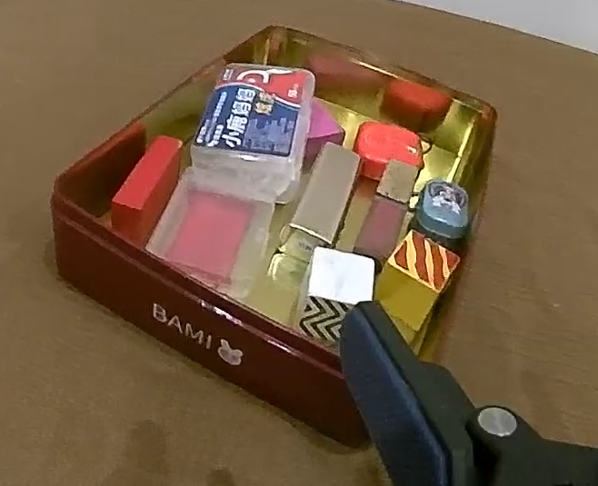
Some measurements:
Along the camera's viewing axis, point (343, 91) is 14.2 in out.
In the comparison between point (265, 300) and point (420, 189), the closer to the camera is point (265, 300).
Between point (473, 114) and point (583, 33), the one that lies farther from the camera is point (583, 33).
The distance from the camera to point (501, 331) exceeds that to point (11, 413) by 3.1 in.
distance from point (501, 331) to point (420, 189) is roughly 3.7 in
